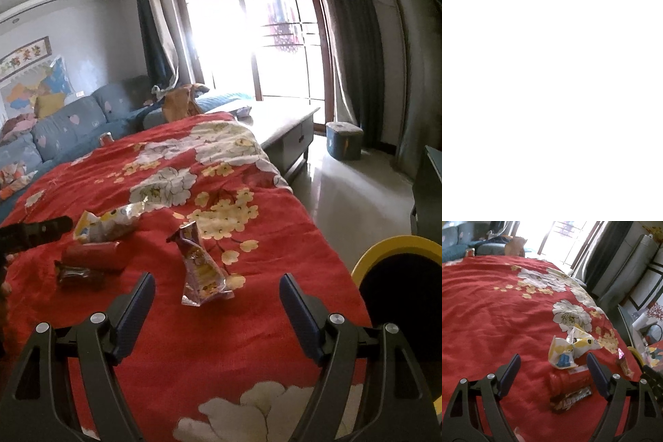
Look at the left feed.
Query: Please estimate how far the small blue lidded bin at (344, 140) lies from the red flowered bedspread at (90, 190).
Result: about 157.7 centimeters
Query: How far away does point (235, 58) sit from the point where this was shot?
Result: about 186.6 centimeters
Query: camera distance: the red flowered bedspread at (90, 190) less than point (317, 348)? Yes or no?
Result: no
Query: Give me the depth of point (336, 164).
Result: about 135.2 centimeters
